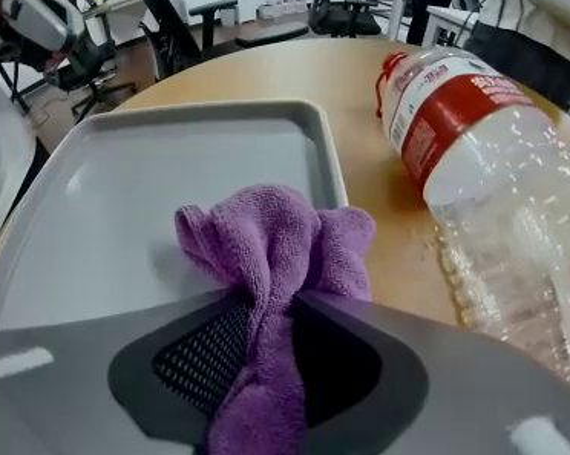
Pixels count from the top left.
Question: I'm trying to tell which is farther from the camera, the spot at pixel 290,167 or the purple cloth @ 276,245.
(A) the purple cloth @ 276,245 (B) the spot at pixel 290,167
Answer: (B)

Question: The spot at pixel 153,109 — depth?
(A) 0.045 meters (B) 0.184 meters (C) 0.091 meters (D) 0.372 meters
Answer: (B)

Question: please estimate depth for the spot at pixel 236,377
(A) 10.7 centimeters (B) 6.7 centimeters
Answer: (A)

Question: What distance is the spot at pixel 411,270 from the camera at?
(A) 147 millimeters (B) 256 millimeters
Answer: (A)

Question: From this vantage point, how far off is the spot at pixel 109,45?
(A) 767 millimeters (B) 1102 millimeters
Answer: (B)

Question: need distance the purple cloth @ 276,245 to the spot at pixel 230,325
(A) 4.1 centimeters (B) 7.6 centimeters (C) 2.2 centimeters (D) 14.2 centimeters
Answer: (A)

